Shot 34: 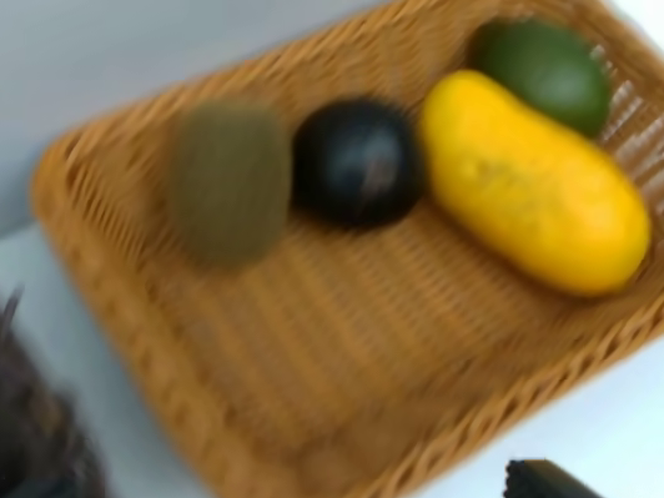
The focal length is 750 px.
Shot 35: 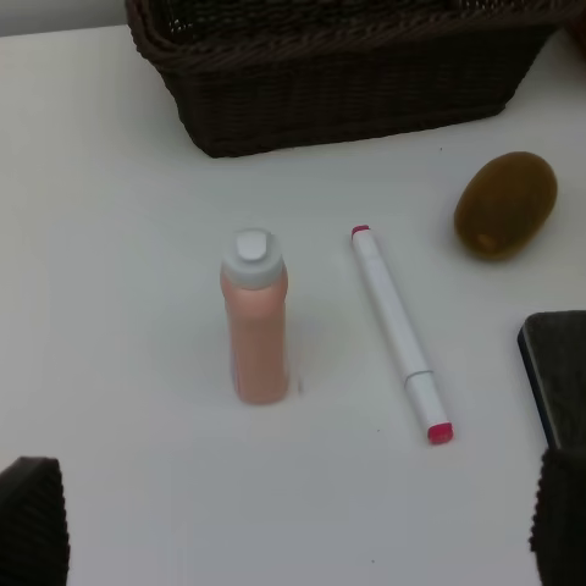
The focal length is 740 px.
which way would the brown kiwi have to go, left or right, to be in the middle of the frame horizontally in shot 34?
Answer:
Right.
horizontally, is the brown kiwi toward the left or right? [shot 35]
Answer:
Right.
